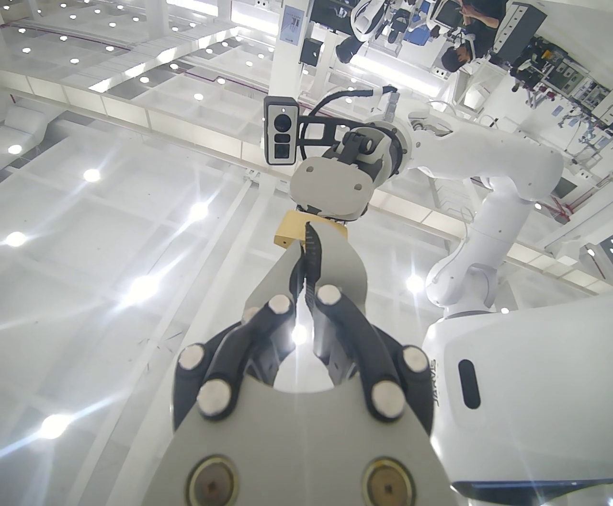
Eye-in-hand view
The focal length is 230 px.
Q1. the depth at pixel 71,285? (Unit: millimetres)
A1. 3206 millimetres

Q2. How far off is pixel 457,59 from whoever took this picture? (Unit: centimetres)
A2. 211.9 centimetres

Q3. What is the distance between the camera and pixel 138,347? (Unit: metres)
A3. 3.197 metres

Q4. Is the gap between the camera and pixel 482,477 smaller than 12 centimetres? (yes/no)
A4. no

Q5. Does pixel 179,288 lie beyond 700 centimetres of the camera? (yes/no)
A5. no

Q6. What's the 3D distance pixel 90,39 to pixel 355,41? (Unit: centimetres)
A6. 681.4 centimetres

